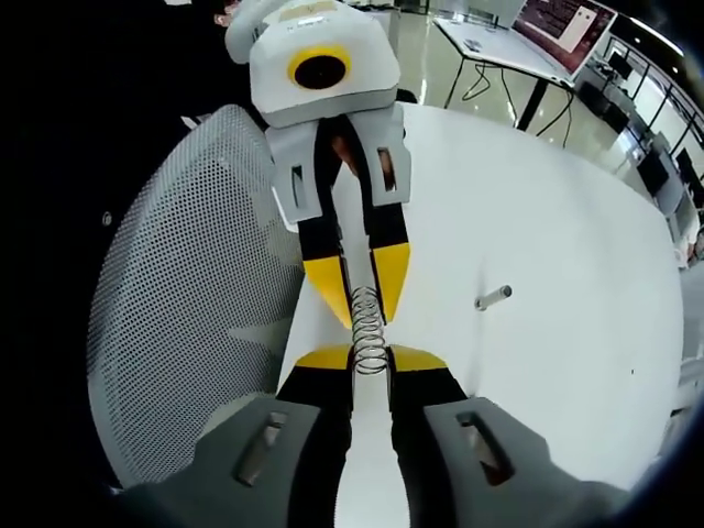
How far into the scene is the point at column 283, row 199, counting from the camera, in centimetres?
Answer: 12.1 centimetres
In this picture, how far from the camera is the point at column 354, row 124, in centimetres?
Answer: 11.7 centimetres
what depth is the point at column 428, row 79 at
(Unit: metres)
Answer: 1.733 metres
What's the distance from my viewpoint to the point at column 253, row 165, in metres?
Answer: 0.203 metres
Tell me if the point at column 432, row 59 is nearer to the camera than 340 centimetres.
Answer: yes
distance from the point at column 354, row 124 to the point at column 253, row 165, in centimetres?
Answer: 13.6 centimetres
